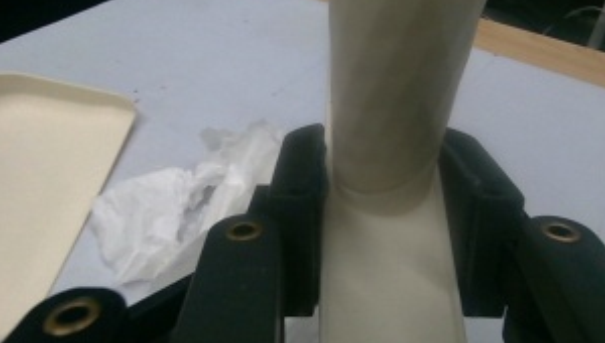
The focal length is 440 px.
Estimate depth: the paper seen at 176,204.
a) 49.8 in
b) 10.7 in
c) 107.2 in
d) 23.1 in
=> b
What's the length of the vector from the brush handle seen at 408,59 to the dustpan seen at 5,188?
a) 12.1 in
b) 19.2 in
=> a
Where along the depth axis is the dustpan seen at 5,188, counting from the camera?
a) 18.9 in
b) 49.9 in
c) 11.6 in
d) 30.7 in
=> c
What depth does the camera see point 156,118 at?
a) 13.2 in
b) 24.5 in
c) 45.4 in
=> a
What's farther from the viewpoint: point 53,81 or the brush handle seen at 408,59?
a) point 53,81
b) the brush handle seen at 408,59
=> a
Could you estimate how far point 325,277 is from the camera?
a) 3.1 in
b) 1.6 in
=> a
